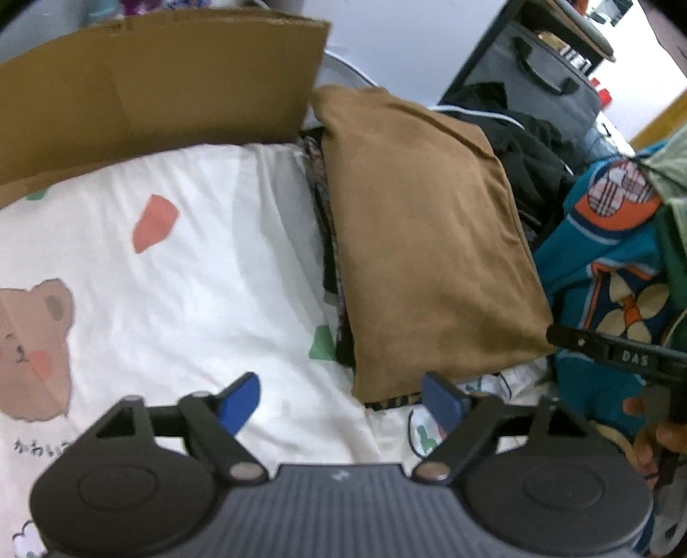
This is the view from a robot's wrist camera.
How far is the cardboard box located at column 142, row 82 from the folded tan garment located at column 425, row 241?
13.4 inches
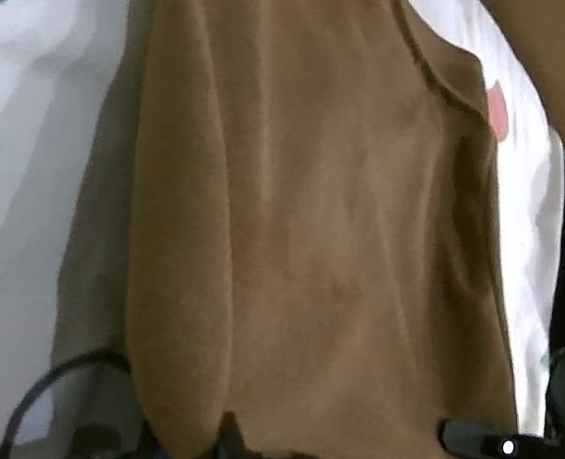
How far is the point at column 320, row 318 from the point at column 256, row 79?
3.5 inches
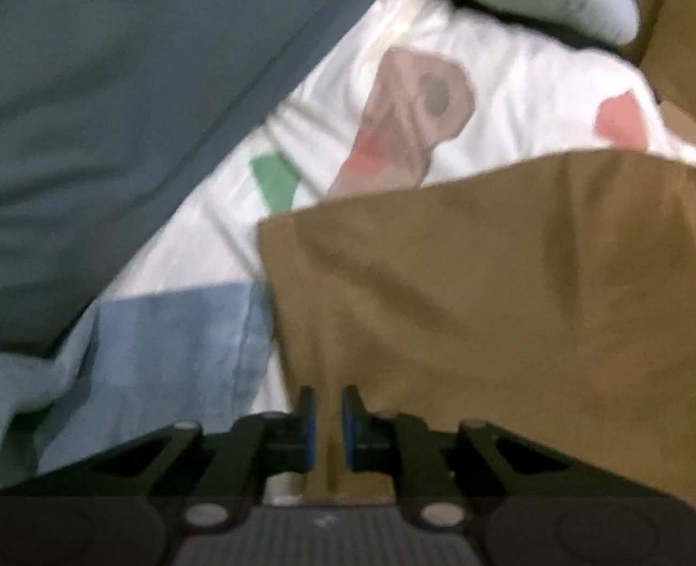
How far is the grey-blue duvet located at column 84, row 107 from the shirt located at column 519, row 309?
10.2 inches
